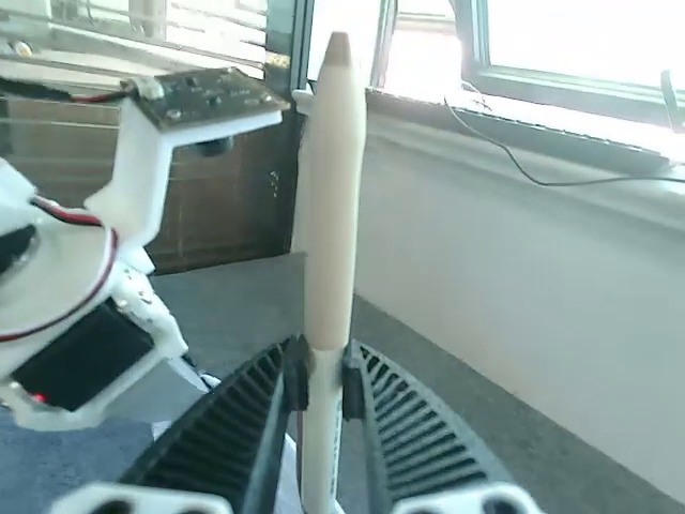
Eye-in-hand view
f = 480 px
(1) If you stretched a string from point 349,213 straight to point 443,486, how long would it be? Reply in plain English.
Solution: Taking depth into account, point 349,213 and point 443,486 are 5.7 cm apart.
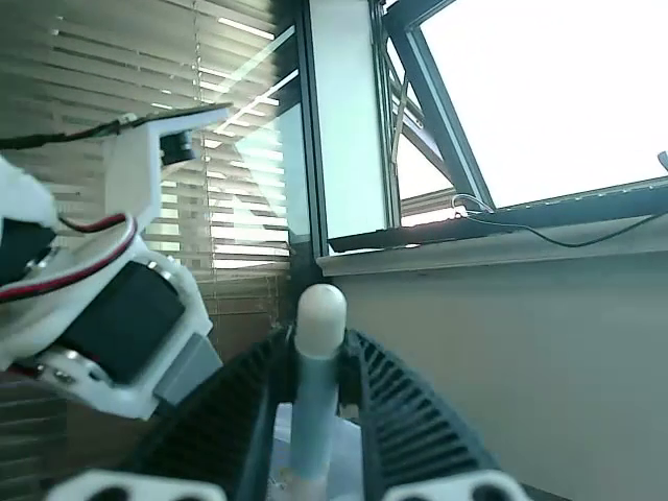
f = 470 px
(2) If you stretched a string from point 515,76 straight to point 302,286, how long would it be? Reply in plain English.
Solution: Taking depth into account, point 515,76 and point 302,286 are 51.7 cm apart.
